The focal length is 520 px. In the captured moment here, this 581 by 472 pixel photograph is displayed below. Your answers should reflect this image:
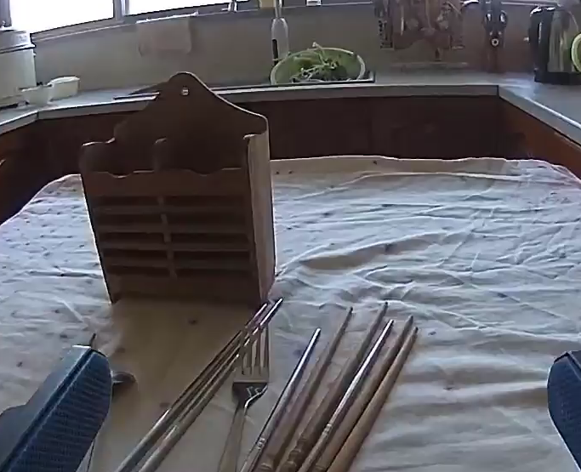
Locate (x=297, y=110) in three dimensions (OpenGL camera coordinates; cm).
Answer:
(1.7, 34.6, -141.7)

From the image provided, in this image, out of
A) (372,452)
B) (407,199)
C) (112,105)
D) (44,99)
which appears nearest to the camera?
(372,452)

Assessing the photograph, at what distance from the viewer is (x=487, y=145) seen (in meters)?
1.361

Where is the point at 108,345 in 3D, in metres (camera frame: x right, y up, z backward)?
(-0.139, -0.085, -0.379)

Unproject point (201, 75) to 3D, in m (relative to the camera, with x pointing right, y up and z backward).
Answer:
(-0.349, 0.612, -1.931)

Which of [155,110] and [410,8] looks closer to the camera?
[155,110]

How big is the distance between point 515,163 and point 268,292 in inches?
17.14

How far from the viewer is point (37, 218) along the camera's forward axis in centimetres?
66.9

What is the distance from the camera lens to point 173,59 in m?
1.930

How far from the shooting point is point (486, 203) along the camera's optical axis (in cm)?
59.8

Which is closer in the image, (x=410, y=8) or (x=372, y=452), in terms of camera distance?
(x=372, y=452)

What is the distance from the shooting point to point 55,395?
0.290 feet

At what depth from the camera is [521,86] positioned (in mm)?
1286

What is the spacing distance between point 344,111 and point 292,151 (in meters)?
0.187

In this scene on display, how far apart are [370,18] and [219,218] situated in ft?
5.297

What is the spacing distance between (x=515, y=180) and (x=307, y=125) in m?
0.858

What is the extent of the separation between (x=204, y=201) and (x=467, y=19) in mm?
1538

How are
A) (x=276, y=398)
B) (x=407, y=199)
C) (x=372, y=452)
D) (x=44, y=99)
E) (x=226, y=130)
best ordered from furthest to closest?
(x=44, y=99)
(x=407, y=199)
(x=226, y=130)
(x=276, y=398)
(x=372, y=452)

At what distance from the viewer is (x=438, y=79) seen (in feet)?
4.669

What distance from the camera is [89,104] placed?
4.956 ft

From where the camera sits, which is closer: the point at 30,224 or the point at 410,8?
the point at 30,224

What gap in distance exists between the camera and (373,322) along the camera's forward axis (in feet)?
1.255

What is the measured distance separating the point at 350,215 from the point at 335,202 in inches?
1.92
